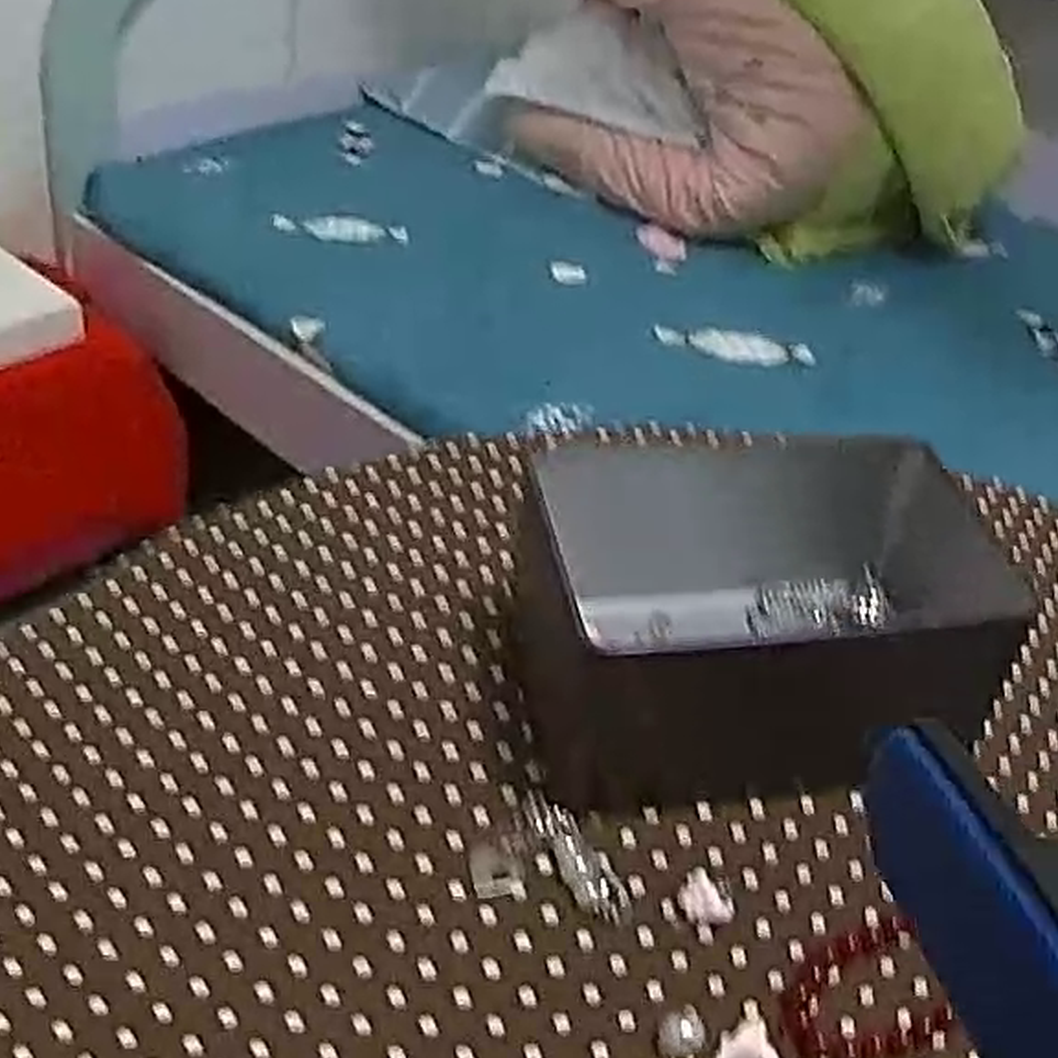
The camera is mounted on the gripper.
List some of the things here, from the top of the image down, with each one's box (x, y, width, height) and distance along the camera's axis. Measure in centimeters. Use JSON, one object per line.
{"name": "dark gray storage box", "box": [514, 437, 522, 375], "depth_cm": 37.8}
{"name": "silver hair clip", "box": [746, 575, 145, 64], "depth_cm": 38.2}
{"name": "small charm pendant", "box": [468, 839, 59, 65], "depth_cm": 28.8}

